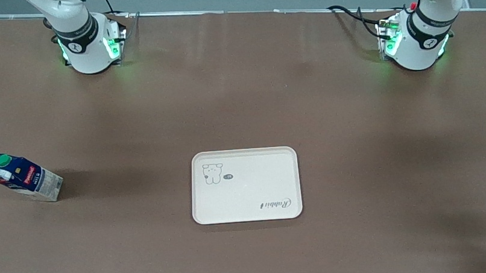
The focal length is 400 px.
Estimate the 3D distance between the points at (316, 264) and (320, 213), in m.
0.145
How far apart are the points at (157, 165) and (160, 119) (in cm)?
15.2
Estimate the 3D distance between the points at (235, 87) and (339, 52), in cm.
36.2
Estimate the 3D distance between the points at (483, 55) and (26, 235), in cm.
149.7
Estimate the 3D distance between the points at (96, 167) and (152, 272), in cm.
36.4
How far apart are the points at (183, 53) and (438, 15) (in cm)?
76.1
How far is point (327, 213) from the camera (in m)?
1.101
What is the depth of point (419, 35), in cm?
114.9
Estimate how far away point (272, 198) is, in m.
1.118
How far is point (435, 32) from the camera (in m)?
1.126
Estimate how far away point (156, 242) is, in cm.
108.7
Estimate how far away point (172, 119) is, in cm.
122.1
